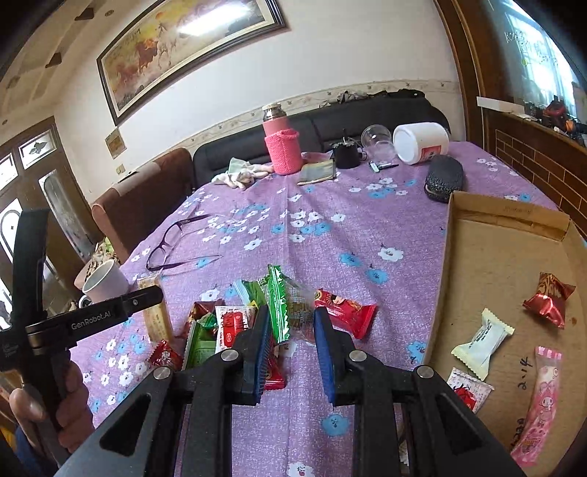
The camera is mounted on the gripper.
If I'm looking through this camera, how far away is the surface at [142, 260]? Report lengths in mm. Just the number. 401
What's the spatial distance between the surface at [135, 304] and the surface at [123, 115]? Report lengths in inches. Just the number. 99.6
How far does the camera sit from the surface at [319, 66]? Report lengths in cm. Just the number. 117.3
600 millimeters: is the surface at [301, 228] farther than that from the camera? No
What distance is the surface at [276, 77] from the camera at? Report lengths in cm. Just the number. 127.3
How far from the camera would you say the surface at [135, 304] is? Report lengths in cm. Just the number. 15.9
